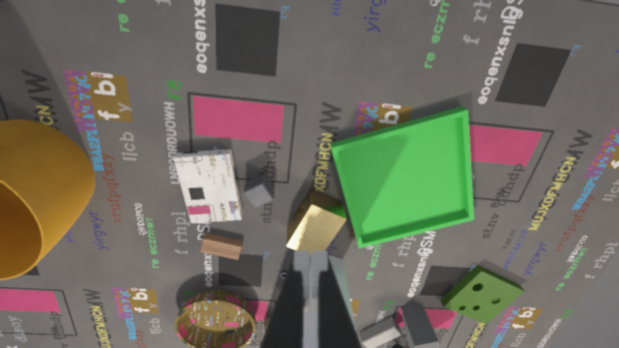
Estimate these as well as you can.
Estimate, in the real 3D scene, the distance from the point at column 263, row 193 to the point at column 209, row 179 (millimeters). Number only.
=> 59
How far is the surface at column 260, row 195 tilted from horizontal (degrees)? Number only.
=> 0
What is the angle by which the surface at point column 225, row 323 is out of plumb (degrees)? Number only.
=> 90
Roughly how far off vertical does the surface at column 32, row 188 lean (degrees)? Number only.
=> 1
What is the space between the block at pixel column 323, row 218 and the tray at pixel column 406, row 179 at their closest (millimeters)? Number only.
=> 5
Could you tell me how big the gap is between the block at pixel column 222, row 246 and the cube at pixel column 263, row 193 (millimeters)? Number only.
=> 65
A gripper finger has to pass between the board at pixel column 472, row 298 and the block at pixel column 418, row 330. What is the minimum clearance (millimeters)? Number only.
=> 25
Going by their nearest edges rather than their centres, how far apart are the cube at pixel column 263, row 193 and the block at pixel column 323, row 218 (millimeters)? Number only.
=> 35
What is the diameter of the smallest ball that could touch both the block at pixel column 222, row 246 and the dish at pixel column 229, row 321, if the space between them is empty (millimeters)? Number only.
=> 58
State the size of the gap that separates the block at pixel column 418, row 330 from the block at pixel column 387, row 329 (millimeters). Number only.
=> 7
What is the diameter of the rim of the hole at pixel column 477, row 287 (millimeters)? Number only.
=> 15
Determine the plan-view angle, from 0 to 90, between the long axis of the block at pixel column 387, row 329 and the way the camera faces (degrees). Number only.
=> 59
